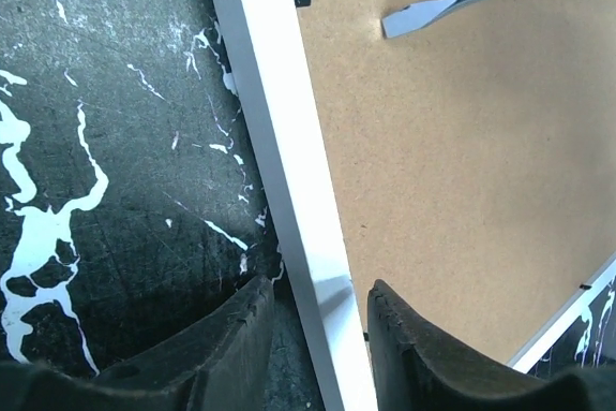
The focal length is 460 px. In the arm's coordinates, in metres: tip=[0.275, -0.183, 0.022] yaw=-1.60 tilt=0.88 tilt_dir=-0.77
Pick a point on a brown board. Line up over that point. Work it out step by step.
Brown board: pixel (514, 118)
Where the gripper would land: (317, 285)
Error right in the picture ~ 0.121 m
Error up in the picture ~ 0.050 m
Picture right, in the arm's axes = (cos(yaw), sin(yaw)) = (cos(-1.60), sin(-1.60)) = (-0.029, -1.000)
Picture up, in the arm's axes = (-sin(yaw), cos(yaw)) = (1.000, -0.029)
Move = error right * picture right + error up * picture up = 0.121 * (-0.029, -1.000) + 0.050 * (1.000, -0.029) = (0.046, -0.122) m
Goal = tip + move = (0.275, -0.183) + (0.046, -0.122) = (0.321, -0.305) m
Distance to move = sqrt(0.046**2 + (-0.122)**2) = 0.130 m
Already lined up (within 0.02 m)? 0.130 >= 0.02, so no
